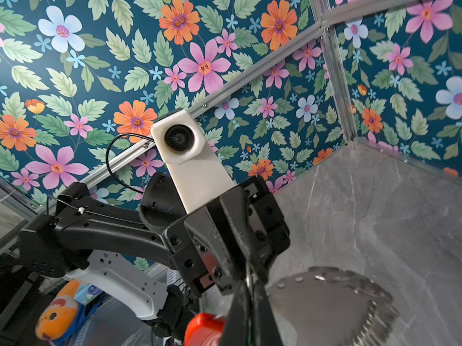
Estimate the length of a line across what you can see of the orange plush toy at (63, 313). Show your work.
Physical size ≈ 10.4 cm
Edges: (50, 303), (72, 321)
Size in pixels = √((72 − 50)² + (321 − 303)²) = 28 px
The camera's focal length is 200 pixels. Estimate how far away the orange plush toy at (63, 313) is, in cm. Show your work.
Depth = focal length × physical size ÷ size in pixels = 200 × 10.4 ÷ 28 = 74.3 cm
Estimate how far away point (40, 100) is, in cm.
52.4
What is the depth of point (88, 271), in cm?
34.5
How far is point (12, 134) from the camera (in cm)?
53.3
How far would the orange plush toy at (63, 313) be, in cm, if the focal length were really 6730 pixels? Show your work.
Depth = focal length × physical size ÷ size in pixels = 6730 × 10.4 ÷ 28 = 2499.7 cm
